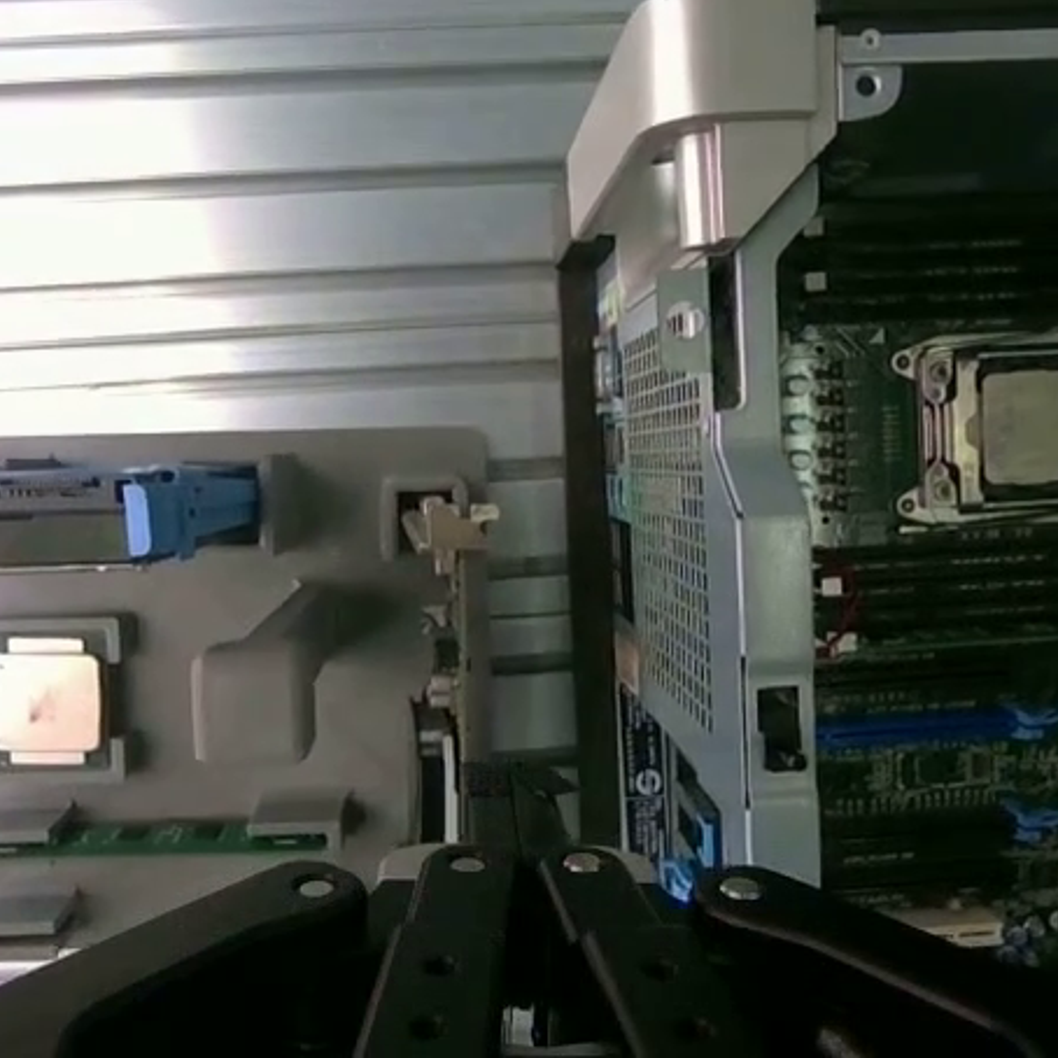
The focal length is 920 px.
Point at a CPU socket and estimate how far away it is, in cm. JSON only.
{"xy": [1024, 411], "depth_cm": 35.1}
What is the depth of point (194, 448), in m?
0.364
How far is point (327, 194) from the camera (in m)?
0.366
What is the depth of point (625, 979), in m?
0.082
